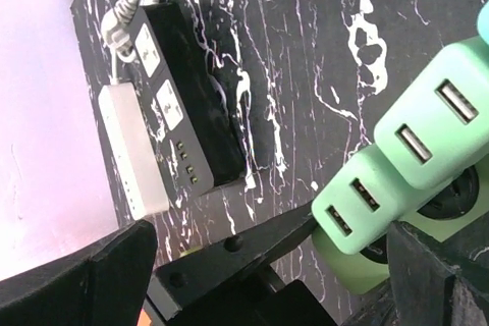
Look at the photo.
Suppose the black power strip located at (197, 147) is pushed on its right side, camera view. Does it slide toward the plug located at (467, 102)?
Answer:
no
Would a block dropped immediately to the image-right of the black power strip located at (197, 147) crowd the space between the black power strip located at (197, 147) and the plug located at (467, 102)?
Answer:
yes
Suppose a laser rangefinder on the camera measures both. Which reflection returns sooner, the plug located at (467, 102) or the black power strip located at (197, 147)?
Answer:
the plug
